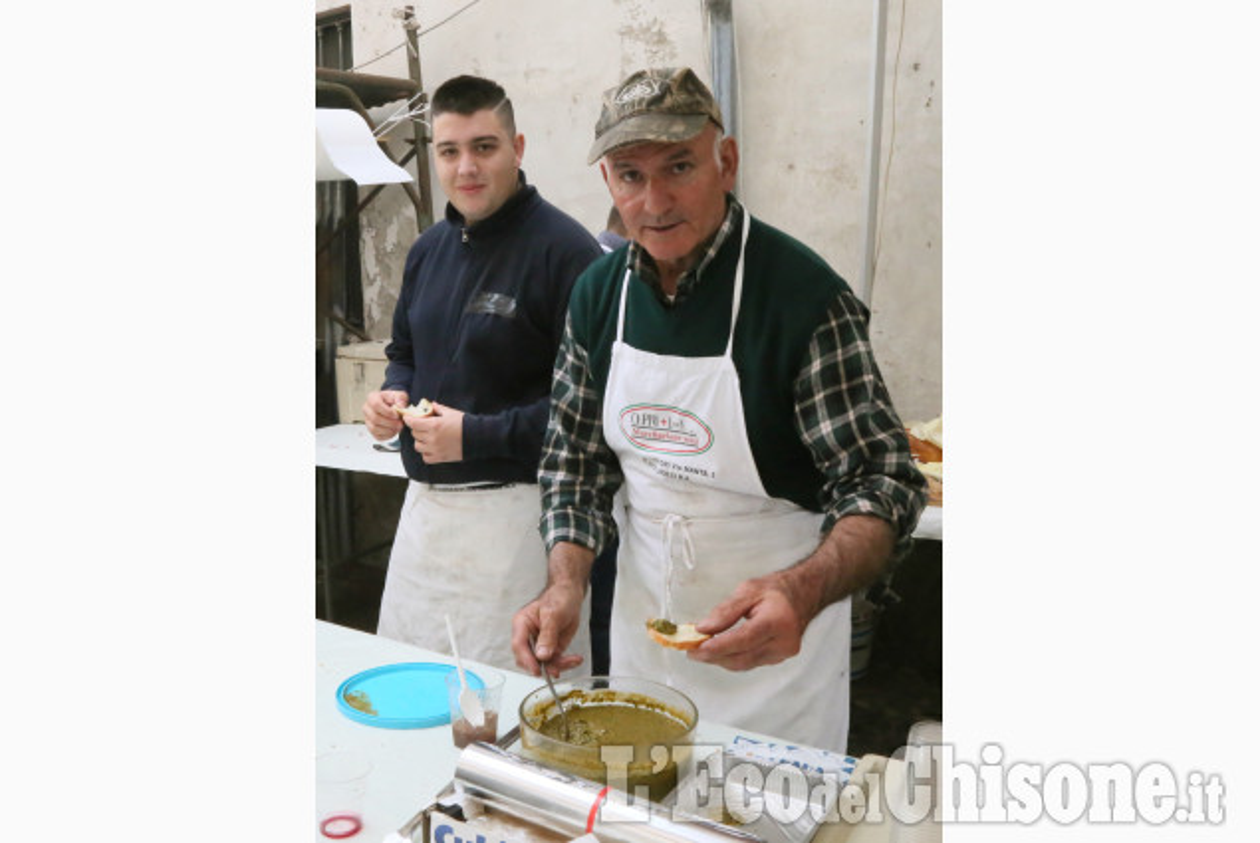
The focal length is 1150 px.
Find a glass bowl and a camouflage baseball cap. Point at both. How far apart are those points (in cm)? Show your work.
Glass bowl: pixel (612, 732), depth ≈ 143.2 cm
Camouflage baseball cap: pixel (653, 110), depth ≈ 165.2 cm
Offset across the image ≈ 83.8 cm
Depth offset = 165.2 - 143.2 = 22.0 cm
Straight-line distance = √(offset across the image² + depth offset²) = √(83.8² + 22.0²) = 86.6 cm
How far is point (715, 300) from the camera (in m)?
1.79
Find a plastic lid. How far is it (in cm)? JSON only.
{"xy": [399, 695], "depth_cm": 173.1}
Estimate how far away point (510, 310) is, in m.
2.15
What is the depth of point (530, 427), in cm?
216.8
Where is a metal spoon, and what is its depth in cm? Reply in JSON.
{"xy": [554, 695], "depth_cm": 147.0}
